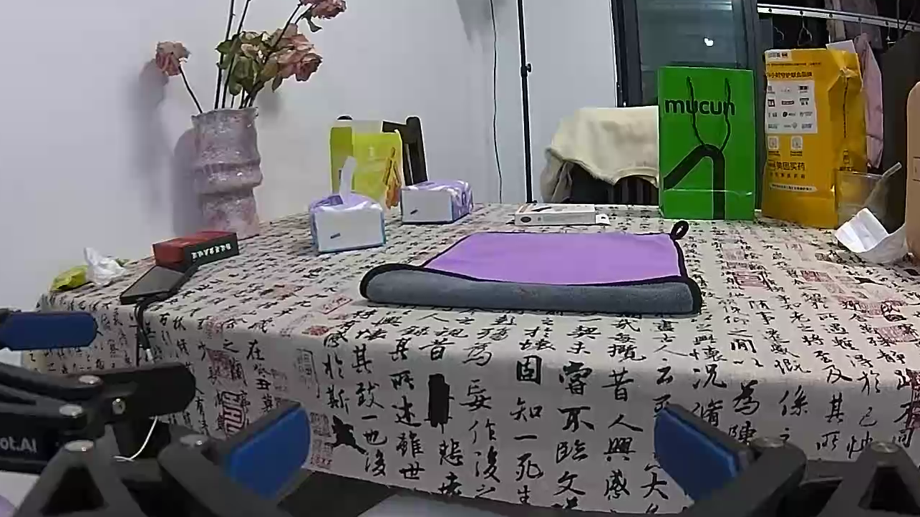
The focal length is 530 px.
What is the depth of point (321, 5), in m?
0.949
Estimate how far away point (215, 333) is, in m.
0.442
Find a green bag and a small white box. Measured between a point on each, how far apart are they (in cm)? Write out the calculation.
Green bag: at (707, 110), depth ≈ 82.5 cm
Small white box: at (345, 223), depth ≈ 71.3 cm
Gap in the image plane ≈ 60.9 cm
Depth gap = 82.5 − 71.3 = 11.2 cm
Straight-line distance = √(gap in the image plane² + depth gap²) = √(60.9² + 11.2²) = 61.9 cm
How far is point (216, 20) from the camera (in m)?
0.883
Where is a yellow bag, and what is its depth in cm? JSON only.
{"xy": [814, 101], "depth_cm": 72.8}
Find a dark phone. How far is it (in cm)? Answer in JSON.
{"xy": [158, 281], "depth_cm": 57.4}
